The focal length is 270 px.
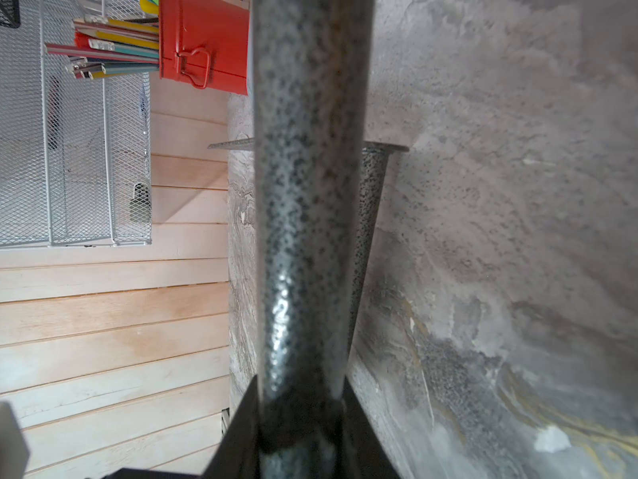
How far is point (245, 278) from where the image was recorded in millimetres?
423

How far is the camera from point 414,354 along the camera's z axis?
152 millimetres

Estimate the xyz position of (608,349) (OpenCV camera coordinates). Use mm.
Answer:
(89, 31, 90)

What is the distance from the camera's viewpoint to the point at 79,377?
1.502 ft

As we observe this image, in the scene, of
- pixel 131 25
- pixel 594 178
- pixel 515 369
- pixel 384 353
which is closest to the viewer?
pixel 594 178

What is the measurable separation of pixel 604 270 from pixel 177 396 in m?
0.670

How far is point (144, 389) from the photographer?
0.514 metres

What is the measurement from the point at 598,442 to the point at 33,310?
0.658m

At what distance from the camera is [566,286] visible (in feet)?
0.318

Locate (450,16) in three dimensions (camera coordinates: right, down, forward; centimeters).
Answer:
(6.0, -9.5, 12.6)

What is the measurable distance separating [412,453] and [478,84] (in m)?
0.178

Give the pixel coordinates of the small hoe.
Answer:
(305,206)

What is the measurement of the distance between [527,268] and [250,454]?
110 mm

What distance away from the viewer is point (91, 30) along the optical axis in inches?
9.40

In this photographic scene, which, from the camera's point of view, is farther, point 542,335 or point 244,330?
point 244,330

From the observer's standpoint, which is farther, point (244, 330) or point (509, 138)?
point (244, 330)

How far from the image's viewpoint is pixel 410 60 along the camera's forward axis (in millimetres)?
146

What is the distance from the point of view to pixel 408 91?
0.148m
